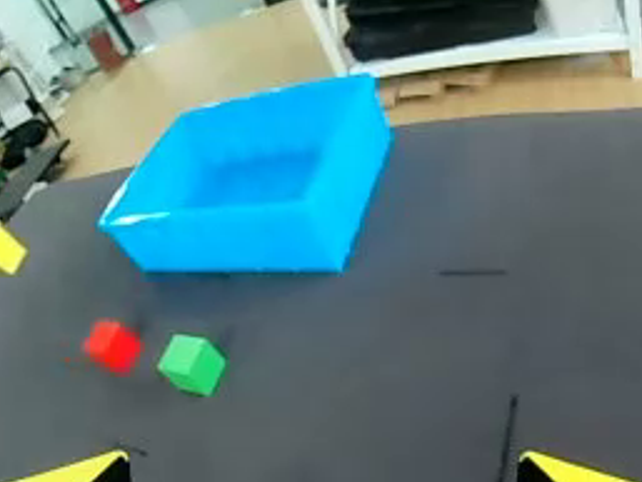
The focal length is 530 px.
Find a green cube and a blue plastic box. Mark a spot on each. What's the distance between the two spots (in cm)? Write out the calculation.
Green cube: pixel (196, 365), depth ≈ 34.9 cm
Blue plastic box: pixel (256, 183), depth ≈ 51.2 cm
Difference across the image ≈ 15.5 cm
Depth difference = 51.2 - 34.9 = 16.3 cm
Total distance = sqrt(difference across the image^2 + depth difference^2) = sqrt(15.5^2 + 16.3^2) = 22.5 cm
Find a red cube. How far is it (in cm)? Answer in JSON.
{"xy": [111, 345], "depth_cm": 39.8}
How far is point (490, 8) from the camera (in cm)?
160.3
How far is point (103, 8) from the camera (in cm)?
363.8
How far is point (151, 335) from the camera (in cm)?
42.7
